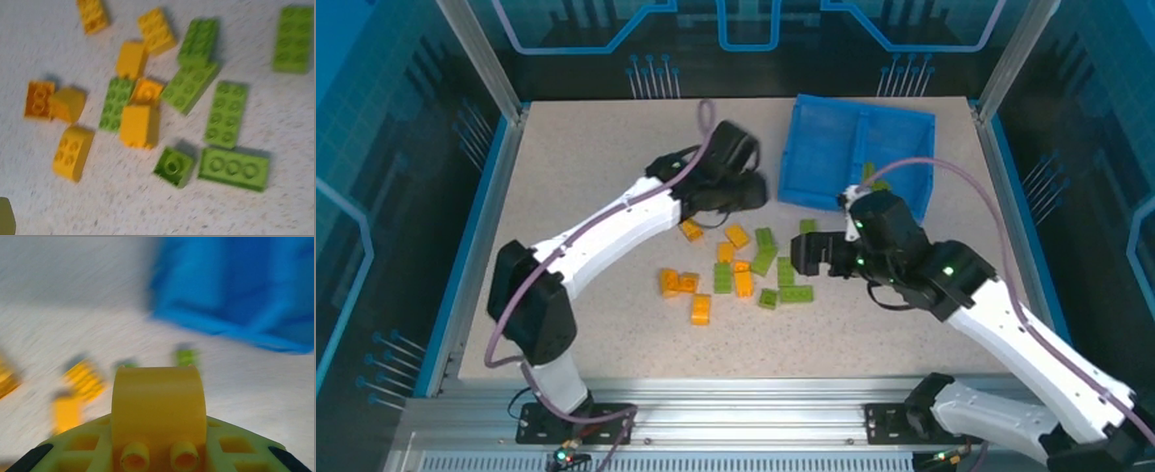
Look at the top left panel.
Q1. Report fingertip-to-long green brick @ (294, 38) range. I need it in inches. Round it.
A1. 10 in

